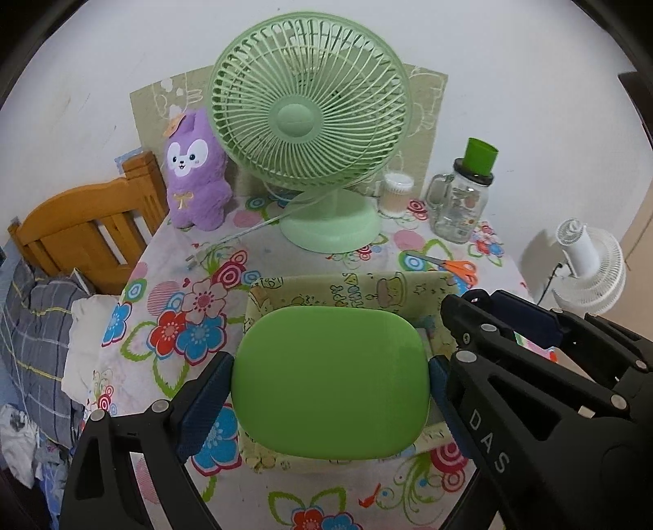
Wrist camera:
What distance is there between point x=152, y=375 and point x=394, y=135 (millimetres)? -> about 401 mm
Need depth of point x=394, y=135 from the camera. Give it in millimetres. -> about 224 mm
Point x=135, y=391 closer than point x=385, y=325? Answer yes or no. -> no
